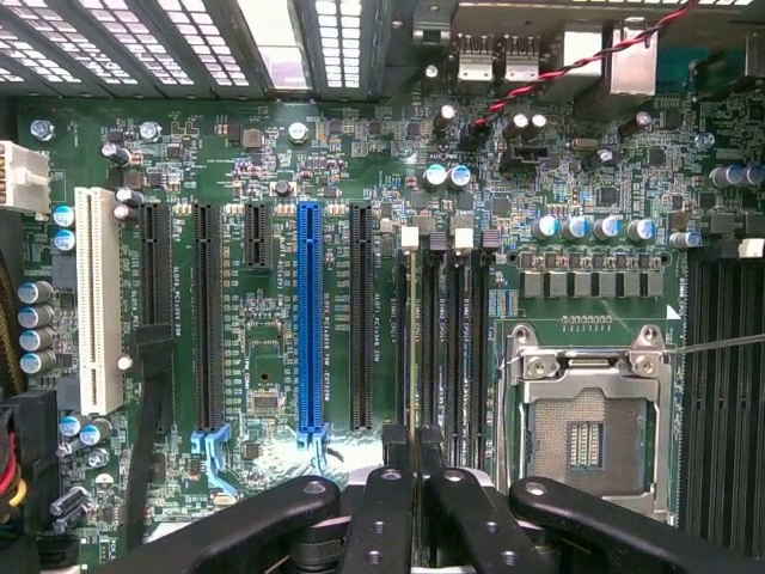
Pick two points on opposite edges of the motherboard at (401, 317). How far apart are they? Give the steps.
True span ≈ 26.8 cm
Endpoints: (36, 334), (685, 304)
Span in the image = √((685 − 36)² + (334 − 304)²) = 650 px
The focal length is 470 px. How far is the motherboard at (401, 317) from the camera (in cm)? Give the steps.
Depth = focal length × true span / span in the image = 470 × 26.8 / 650 = 19.4 cm
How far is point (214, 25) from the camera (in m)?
0.13
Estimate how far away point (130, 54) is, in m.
0.15
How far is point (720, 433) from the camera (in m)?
0.20
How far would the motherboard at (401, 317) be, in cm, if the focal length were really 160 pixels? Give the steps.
Depth = focal length × true span / span in the image = 160 × 26.8 / 650 = 6.6 cm
